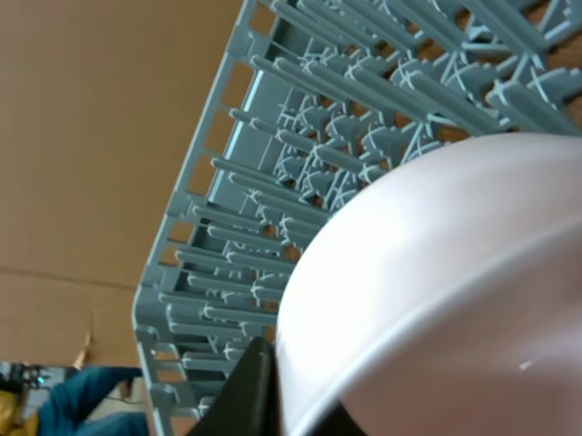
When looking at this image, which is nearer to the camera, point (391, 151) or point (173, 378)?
point (391, 151)

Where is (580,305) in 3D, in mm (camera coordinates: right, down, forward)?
(84, 26, 116)

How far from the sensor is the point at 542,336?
12.2 cm

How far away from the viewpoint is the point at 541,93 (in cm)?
21.0

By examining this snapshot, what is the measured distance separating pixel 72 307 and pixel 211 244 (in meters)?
0.257

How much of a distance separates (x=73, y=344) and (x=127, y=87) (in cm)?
38.5

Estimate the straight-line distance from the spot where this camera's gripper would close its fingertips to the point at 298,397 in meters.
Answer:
0.027

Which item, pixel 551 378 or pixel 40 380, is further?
pixel 40 380

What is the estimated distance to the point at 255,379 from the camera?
0.073 m

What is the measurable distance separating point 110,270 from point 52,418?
125.4 cm

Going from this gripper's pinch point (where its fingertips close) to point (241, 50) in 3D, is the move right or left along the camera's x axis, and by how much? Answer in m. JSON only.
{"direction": "left", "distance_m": 0.049}

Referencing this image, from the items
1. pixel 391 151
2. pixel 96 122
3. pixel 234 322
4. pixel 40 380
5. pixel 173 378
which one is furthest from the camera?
pixel 40 380

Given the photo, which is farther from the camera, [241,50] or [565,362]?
[241,50]

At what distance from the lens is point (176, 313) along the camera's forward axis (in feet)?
1.576

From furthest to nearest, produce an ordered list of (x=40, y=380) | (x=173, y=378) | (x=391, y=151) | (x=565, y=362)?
(x=40, y=380)
(x=173, y=378)
(x=391, y=151)
(x=565, y=362)

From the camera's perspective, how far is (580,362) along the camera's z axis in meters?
0.120

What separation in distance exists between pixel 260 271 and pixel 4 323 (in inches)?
15.11

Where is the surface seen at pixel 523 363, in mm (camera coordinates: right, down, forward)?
(73, 46, 125)

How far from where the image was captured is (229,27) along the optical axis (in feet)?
1.676

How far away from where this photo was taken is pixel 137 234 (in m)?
0.561

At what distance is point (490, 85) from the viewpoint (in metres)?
0.248

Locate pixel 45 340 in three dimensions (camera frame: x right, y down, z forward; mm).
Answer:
(-356, 178, 556)

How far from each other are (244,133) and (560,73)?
30.4 centimetres

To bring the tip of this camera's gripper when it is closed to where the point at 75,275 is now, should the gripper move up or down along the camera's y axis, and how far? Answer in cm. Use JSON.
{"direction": "down", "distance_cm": 4.7}

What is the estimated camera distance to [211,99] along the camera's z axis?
419mm

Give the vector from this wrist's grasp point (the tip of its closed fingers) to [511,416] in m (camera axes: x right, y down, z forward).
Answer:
(0.073, 0.028, 0.029)

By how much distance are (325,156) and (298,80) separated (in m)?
0.156
